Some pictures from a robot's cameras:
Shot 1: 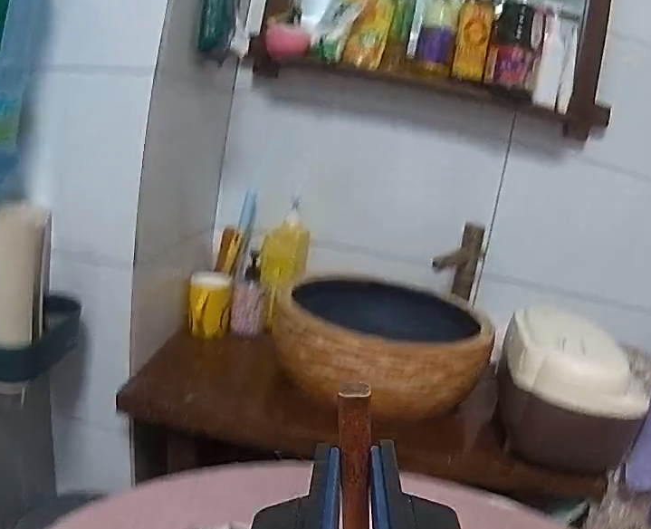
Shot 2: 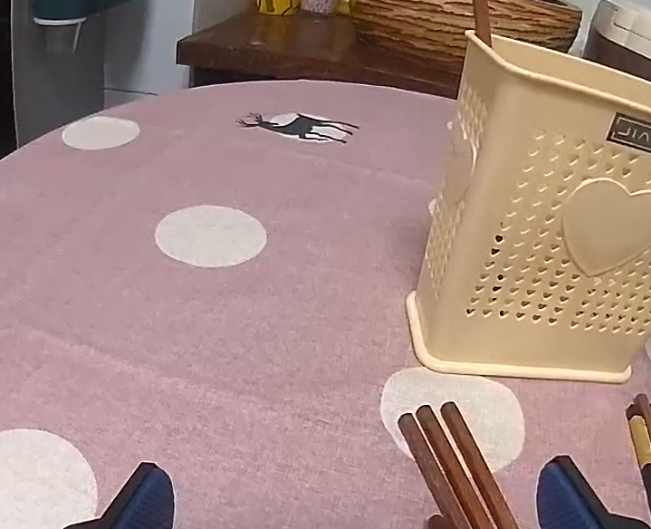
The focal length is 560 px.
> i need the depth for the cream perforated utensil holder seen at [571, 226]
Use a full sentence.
The distance from the camera to the cream perforated utensil holder seen at [571, 226] is 218 millimeters.
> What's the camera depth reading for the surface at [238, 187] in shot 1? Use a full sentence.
The camera is separated from the surface at [238, 187] in shot 1 by 1186 millimeters.
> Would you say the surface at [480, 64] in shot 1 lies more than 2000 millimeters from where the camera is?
no
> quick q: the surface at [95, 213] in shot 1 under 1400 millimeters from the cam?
yes
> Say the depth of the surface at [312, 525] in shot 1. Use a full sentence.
The distance from the camera to the surface at [312, 525] in shot 1 is 87 millimeters.
